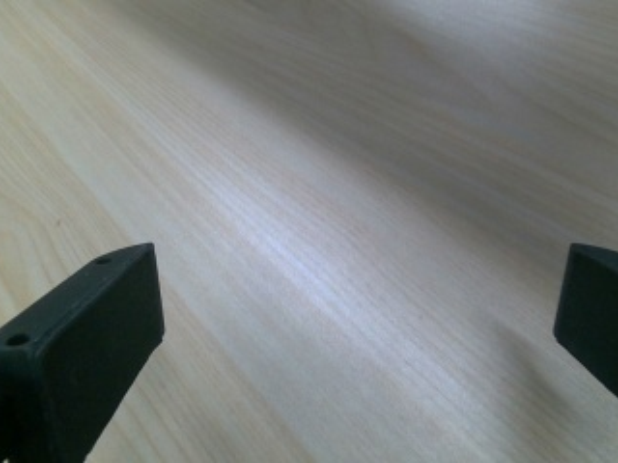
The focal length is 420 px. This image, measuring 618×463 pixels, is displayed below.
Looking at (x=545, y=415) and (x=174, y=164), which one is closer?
(x=545, y=415)

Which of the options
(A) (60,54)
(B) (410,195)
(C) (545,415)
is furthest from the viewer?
(A) (60,54)

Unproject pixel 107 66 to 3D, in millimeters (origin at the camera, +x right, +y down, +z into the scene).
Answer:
(-91, -74, 190)

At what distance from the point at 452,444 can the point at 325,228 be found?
2.68 inches

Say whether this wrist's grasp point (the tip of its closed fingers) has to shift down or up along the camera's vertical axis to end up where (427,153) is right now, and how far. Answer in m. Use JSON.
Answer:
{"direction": "up", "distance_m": 0.036}

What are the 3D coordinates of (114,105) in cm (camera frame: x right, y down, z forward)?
(-8.0, -5.2, 17.4)

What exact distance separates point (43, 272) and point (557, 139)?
0.177 meters

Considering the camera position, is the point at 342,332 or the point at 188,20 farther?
the point at 188,20

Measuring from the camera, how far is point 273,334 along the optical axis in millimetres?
116

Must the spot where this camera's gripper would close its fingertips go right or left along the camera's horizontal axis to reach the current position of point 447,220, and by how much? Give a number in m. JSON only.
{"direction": "right", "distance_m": 0.031}

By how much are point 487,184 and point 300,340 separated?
0.260 ft

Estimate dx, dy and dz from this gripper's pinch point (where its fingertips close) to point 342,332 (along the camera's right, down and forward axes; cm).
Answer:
(-0.2, 1.9, 0.3)

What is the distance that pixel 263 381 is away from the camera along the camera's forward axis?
0.109m

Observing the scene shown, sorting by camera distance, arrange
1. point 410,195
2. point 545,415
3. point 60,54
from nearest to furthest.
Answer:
point 545,415 < point 410,195 < point 60,54

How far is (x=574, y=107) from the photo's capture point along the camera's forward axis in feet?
0.502

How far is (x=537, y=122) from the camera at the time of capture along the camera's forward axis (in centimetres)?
15.0

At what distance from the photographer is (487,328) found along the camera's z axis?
11.1 centimetres

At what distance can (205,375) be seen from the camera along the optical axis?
0.365 feet

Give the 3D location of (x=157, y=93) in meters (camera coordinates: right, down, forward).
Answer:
(-0.063, -0.057, 0.176)

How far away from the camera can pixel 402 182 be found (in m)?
0.138

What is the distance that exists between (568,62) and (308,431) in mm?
171

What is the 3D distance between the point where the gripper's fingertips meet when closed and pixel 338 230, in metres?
0.021

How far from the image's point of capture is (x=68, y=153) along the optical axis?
162 millimetres

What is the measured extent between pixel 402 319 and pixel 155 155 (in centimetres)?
10.6

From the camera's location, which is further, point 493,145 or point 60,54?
point 60,54

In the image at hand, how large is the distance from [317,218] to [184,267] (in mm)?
44

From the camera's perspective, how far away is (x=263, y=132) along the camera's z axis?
0.157 metres
